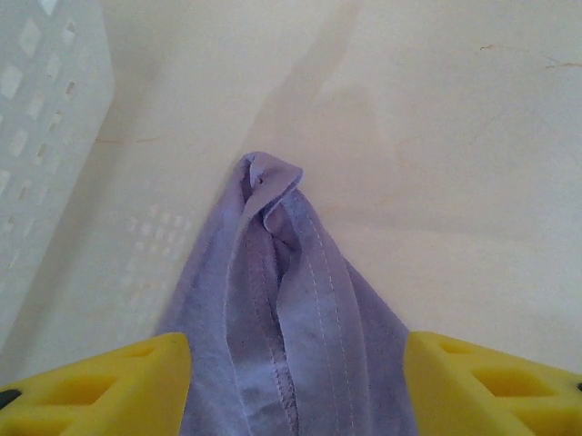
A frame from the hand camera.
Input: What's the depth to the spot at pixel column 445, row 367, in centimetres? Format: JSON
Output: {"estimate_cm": 7.1}
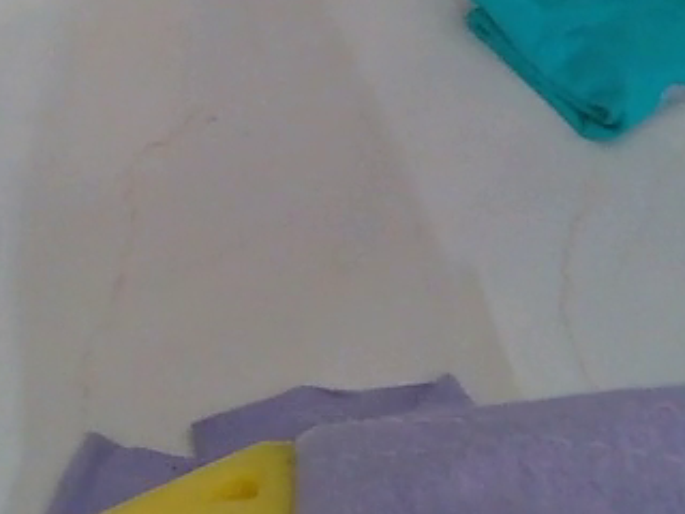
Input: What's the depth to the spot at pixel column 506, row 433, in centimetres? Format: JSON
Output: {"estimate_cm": 7.9}
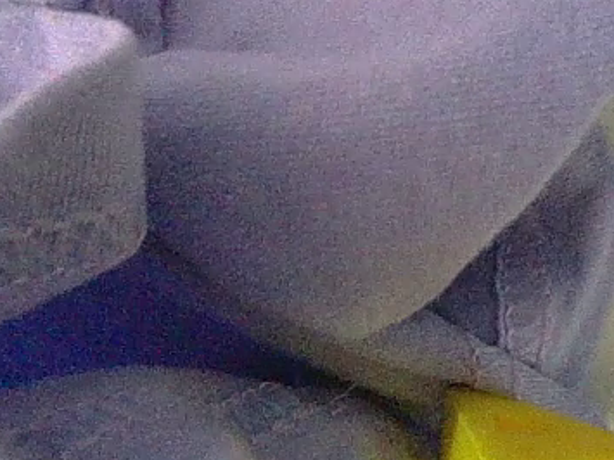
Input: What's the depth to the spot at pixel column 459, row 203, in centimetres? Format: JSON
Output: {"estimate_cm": 7.5}
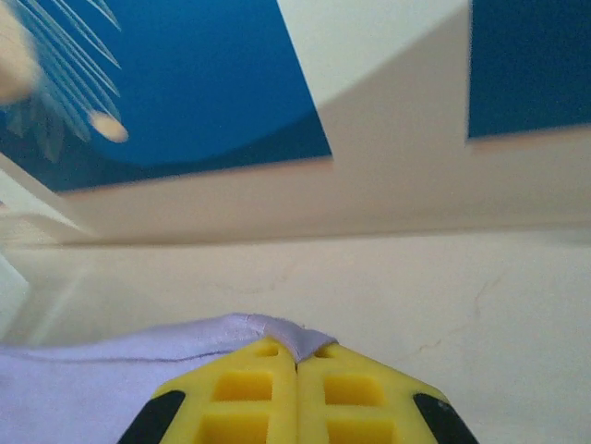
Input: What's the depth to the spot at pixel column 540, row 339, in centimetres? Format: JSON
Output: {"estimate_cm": 32.5}
